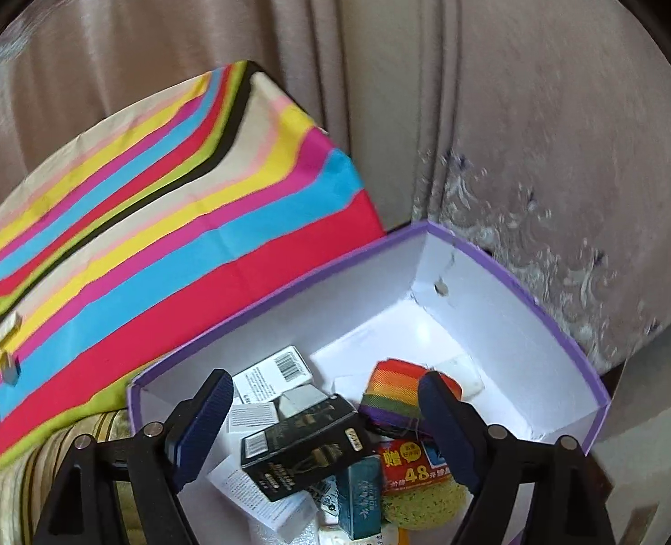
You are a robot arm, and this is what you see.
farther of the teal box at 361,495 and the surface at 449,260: The surface at 449,260
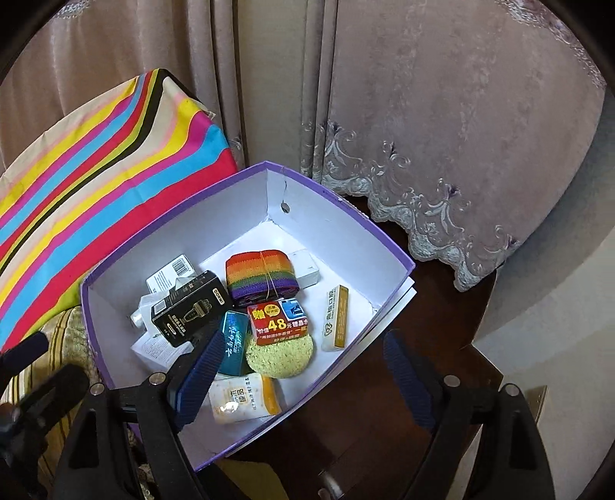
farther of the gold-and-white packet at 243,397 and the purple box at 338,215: The purple box
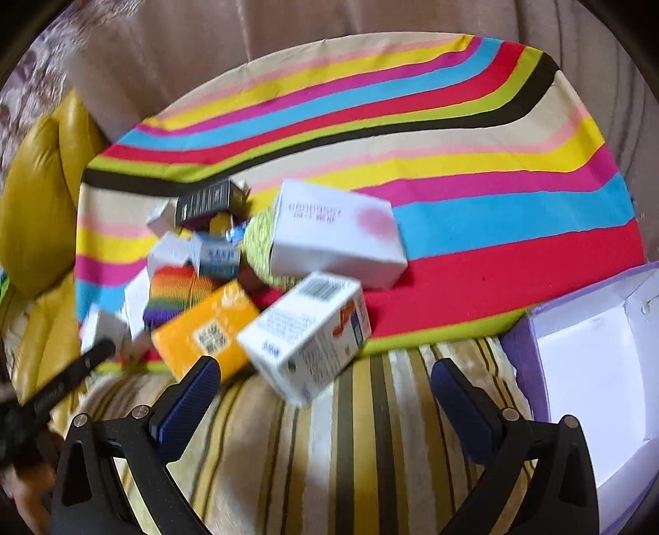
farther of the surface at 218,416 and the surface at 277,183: The surface at 277,183
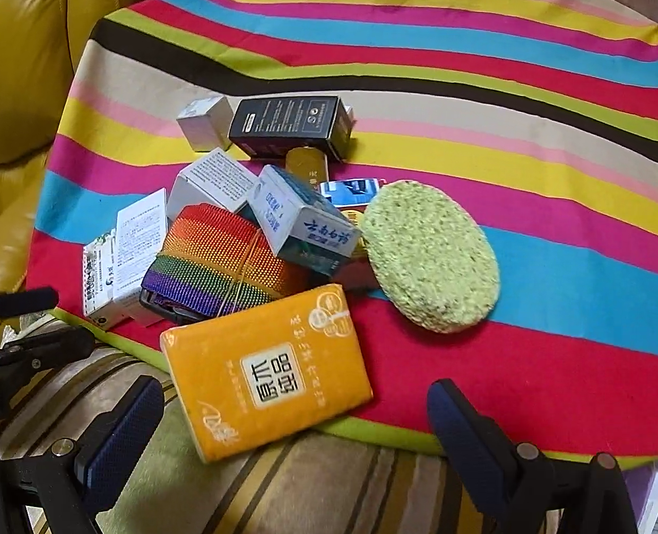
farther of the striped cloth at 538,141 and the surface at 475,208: The striped cloth at 538,141
